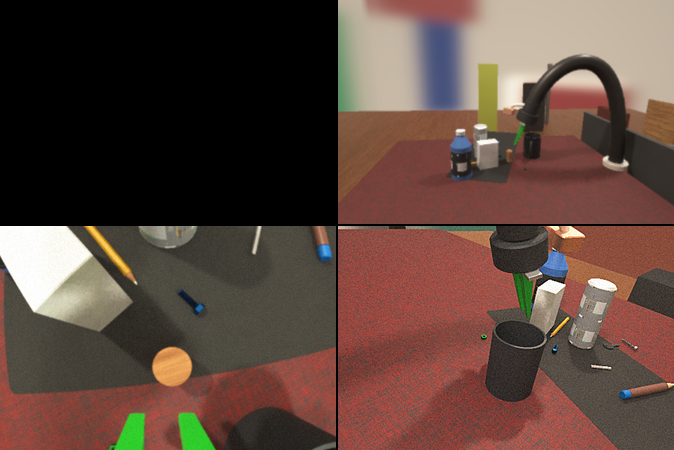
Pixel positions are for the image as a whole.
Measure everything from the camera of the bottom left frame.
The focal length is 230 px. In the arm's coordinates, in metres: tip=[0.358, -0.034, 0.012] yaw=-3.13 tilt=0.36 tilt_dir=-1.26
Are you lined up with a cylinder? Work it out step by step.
Cylinder: pixel (172, 366)
Going straight down, the gripper lands at: (168, 392)
Offset right in the picture ≈ 0.004 m
Offset up in the picture ≈ 0.024 m
Picture right, in the arm's axes = (cos(yaw), sin(yaw)) = (cos(-3.13), sin(-3.13)) = (-1.000, -0.012)
Picture up, in the arm's axes = (-sin(yaw), cos(yaw)) = (0.012, -1.000)
Move = offset right × picture right + offset up × picture up = 0.004 × (-1.000, -0.012) + 0.024 × (0.012, -1.000) = (-0.004, -0.024) m
Goal = tip + move = (0.358, -0.034) + (-0.004, -0.024) = (0.354, -0.058) m
Distance to move = √((-0.004)² + (-0.024)²) = 0.024 m
Lined up (within 0.02 m)? 0.024 ≥ 0.02, so no
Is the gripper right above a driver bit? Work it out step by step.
Driver bit: pixel (256, 237)
Going straight down, the gripper lands at: (168, 392)
Offset right in the picture ≈ 0.083 m
Offset up in the picture ≈ 0.132 m
Picture right, in the arm's axes = (cos(yaw), sin(yaw)) = (cos(-3.13), sin(-3.13)) = (-1.000, -0.012)
Picture up, in the arm's axes = (-sin(yaw), cos(yaw)) = (0.012, -1.000)
Move = offset right × picture right + offset up × picture up = 0.083 × (-1.000, -0.012) + 0.132 × (0.012, -1.000) = (-0.081, -0.133) m
Goal = tip + move = (0.358, -0.034) + (-0.081, -0.133) = (0.277, -0.167) m
Distance to move = √((-0.081)² + (-0.133)²) = 0.156 m
Lined up (within 0.02 m)? 0.156 ≥ 0.02, so no
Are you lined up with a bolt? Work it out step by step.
Bolt: pixel (191, 302)
Going straight down, the gripper lands at: (168, 392)
Offset right in the picture ≈ 0.020 m
Offset up in the picture ≈ 0.072 m
Picture right, in the arm's axes = (cos(yaw), sin(yaw)) = (cos(-3.13), sin(-3.13)) = (-1.000, -0.012)
Picture up, in the arm's axes = (-sin(yaw), cos(yaw)) = (0.012, -1.000)
Move = offset right × picture right + offset up × picture up = 0.020 × (-1.000, -0.012) + 0.072 × (0.012, -1.000) = (-0.019, -0.072) m
Goal = tip + move = (0.358, -0.034) + (-0.019, -0.072) = (0.339, -0.106) m
Distance to move = √((-0.019)² + (-0.072)²) = 0.074 m
Lined up (within 0.02 m)? 0.074 ≥ 0.02, so no
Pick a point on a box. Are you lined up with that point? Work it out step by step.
Box: pixel (55, 265)
Going straight down, the gripper lands at: (168, 392)
Offset right in the picture ≈ -0.047 m
Offset up in the picture ≈ 0.072 m
Picture right, in the arm's axes = (cos(yaw), sin(yaw)) = (cos(-3.13), sin(-3.13)) = (-1.000, -0.012)
Picture up, in the arm's axes = (-sin(yaw), cos(yaw)) = (0.012, -1.000)
Move = offset right × picture right + offset up × picture up = -0.047 × (-1.000, -0.012) + 0.072 × (0.012, -1.000) = (0.048, -0.071) m
Goal = tip + move = (0.358, -0.034) + (0.048, -0.071) = (0.406, -0.105) m
Distance to move = √(0.048² + (-0.071)²) = 0.086 m
Lined up (within 0.02 m)? 0.086 ≥ 0.02, so no
